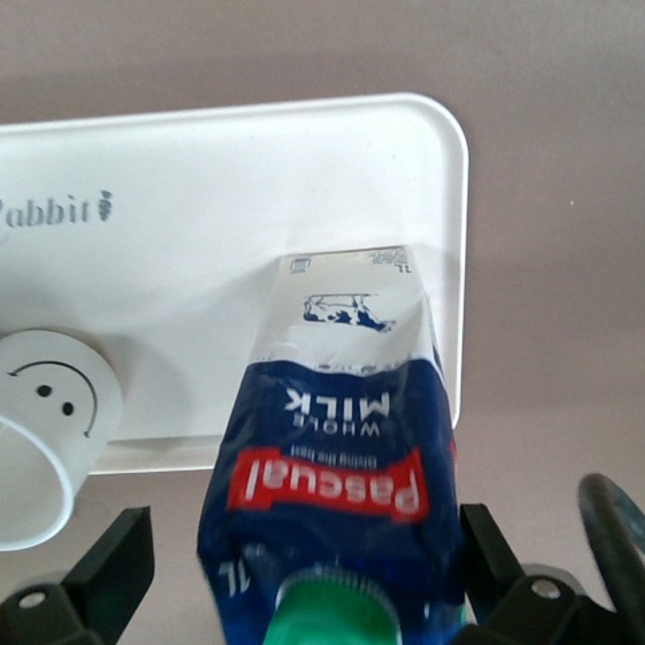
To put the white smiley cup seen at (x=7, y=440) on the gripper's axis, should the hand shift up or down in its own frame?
Down
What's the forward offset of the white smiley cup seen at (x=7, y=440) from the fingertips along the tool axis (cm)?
About 13.4 cm
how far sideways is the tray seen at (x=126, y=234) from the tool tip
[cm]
10.6 cm left
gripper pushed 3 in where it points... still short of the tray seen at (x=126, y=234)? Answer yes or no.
Yes
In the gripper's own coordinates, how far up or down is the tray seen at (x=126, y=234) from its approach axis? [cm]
9.5 cm up
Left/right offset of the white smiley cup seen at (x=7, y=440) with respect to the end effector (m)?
0.180 m left
